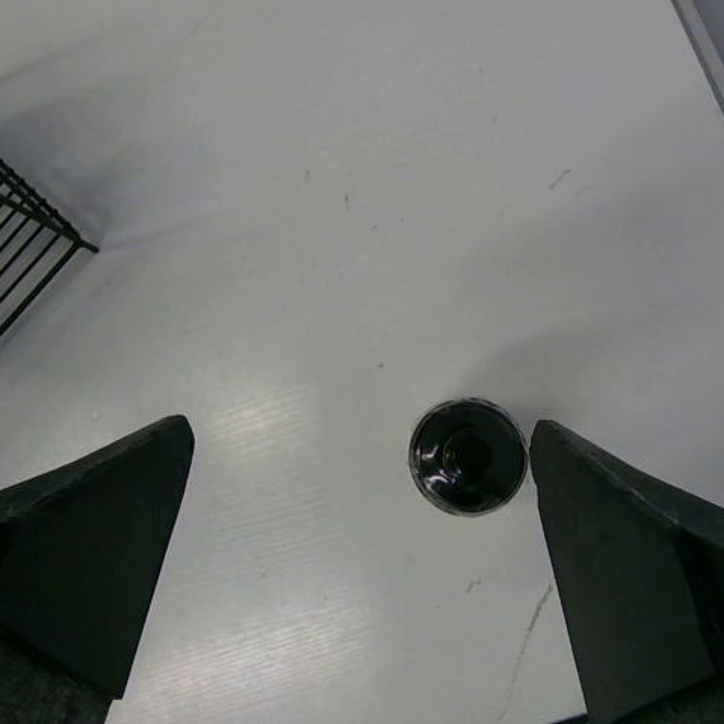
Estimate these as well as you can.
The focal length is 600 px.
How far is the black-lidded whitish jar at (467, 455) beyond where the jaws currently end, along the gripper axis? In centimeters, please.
It's 6.4 centimeters.
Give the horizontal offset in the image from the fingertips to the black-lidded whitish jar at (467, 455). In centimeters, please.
Roughly 4.6 centimeters right for the black-lidded whitish jar at (467, 455).
